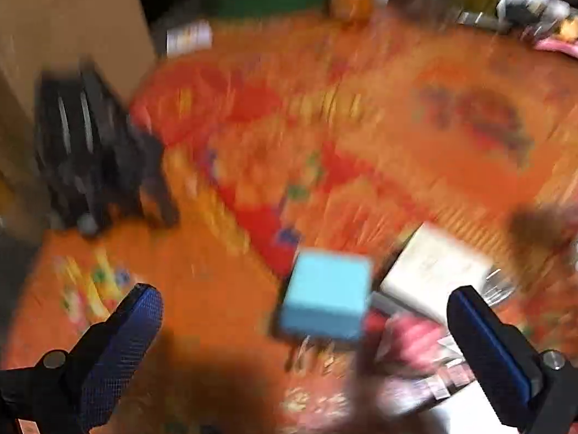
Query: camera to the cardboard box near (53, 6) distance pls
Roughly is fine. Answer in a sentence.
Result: The image puts the cardboard box near (53, 6) at a depth of 191 mm.
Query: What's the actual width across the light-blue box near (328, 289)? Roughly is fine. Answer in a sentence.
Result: The span of the light-blue box near (328, 289) from edge to edge is 42 mm.
